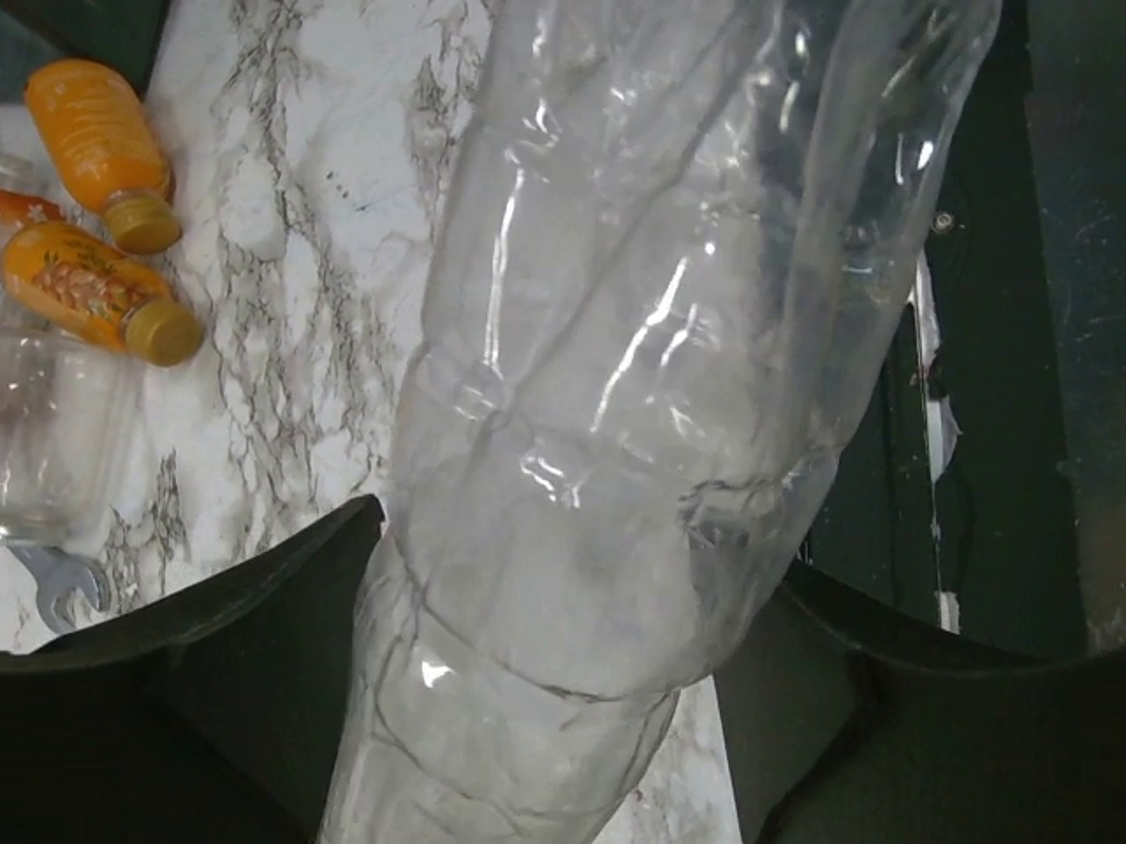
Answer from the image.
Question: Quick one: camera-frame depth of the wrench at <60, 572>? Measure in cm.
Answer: 44.5 centimetres

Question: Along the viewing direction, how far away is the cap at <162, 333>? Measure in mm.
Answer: 421 millimetres

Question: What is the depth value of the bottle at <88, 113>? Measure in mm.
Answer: 431 millimetres

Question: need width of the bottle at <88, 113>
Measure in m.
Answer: 0.061 metres

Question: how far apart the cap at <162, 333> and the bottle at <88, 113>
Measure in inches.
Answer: 6.0 inches

